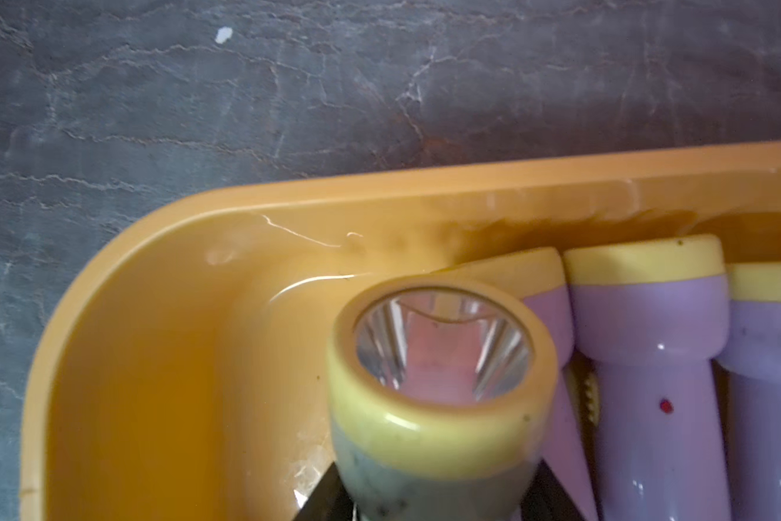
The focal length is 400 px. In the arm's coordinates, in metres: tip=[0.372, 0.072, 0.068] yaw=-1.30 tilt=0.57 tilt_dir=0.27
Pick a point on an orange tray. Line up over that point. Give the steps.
Orange tray: at (174, 456)
Where the gripper would land: (434, 419)
Offset right in the image ≈ -0.075 m
Offset up in the image ≈ -0.001 m
Image right, in the arm's axes = (cos(yaw), sin(yaw)) = (cos(-1.30), sin(-1.30)) = (0.267, -0.964)
Image up, in the arm's axes = (-sin(yaw), cos(yaw)) = (0.964, 0.267)
Move = offset right * image right + offset up * image up = -0.075 * (0.267, -0.964) + (-0.001) * (0.964, 0.267) = (-0.021, 0.072) m
Goal = tip + move = (0.372, 0.072) + (-0.021, 0.072) = (0.351, 0.144) m
Length of the move = sqrt((-0.021)^2 + 0.072^2) = 0.075 m
Lined up before moving (within 0.02 m)? 0.075 >= 0.02, so no
